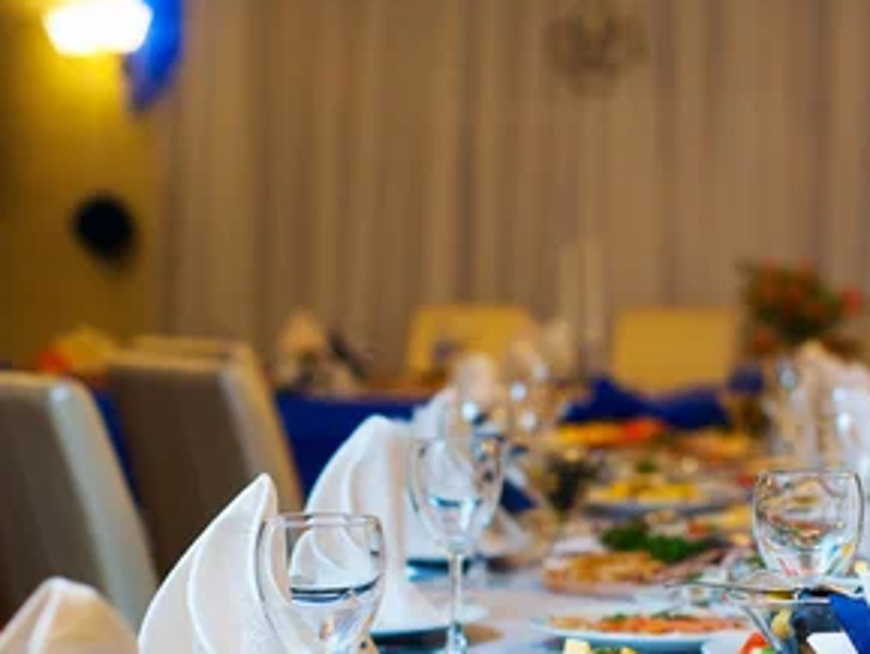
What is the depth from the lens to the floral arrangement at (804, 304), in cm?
578.9
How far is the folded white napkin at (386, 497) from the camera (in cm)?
237.1
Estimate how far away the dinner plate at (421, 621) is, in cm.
228.3
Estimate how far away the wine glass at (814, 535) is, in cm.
187.1
